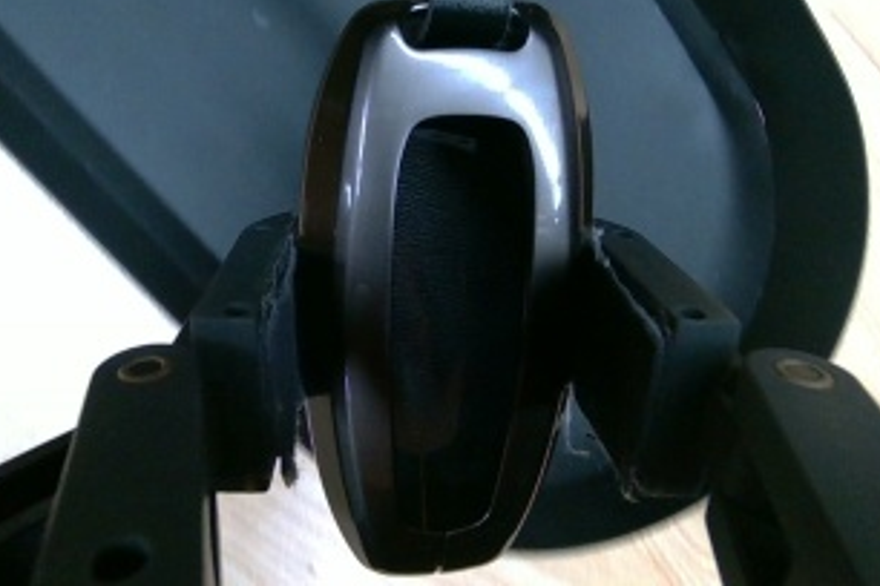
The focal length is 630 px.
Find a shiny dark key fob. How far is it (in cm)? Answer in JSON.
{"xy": [447, 196], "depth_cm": 8.5}
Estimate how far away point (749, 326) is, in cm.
18.6
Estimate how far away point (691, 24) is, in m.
0.169
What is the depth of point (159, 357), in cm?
7.2
